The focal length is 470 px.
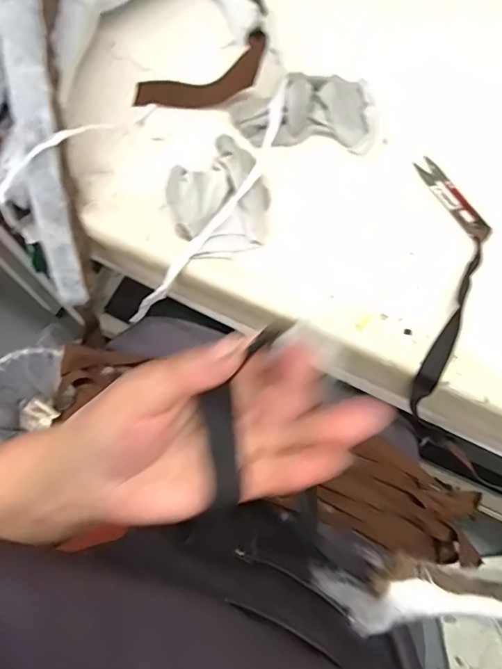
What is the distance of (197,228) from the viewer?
1.337 ft

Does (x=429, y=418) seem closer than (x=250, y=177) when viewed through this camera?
No

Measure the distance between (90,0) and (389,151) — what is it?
310 millimetres

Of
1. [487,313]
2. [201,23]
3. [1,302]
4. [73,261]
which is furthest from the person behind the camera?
[1,302]

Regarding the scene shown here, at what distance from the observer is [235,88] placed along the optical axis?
1.510 ft

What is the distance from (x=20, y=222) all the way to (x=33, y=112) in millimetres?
103

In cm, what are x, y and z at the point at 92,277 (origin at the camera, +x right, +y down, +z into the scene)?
(-15.1, -5.5, 45.1)

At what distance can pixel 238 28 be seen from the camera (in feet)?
1.532

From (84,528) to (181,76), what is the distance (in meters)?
0.465

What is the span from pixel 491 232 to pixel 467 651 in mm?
926

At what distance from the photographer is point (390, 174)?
445mm

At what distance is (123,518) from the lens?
0.227 meters

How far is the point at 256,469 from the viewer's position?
0.713 feet

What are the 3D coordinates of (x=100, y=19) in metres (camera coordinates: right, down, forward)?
(-0.152, -0.318, 0.475)

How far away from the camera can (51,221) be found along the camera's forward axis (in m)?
0.422

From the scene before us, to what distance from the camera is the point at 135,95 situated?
0.475m

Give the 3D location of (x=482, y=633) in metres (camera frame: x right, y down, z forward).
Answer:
(0.471, 0.607, 0.958)

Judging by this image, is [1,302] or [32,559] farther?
[1,302]

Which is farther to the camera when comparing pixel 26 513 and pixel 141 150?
pixel 141 150

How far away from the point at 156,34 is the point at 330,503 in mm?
510

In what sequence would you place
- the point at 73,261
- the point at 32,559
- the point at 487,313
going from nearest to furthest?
the point at 32,559 → the point at 487,313 → the point at 73,261

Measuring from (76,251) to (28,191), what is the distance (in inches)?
2.48

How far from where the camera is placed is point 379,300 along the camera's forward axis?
402 millimetres
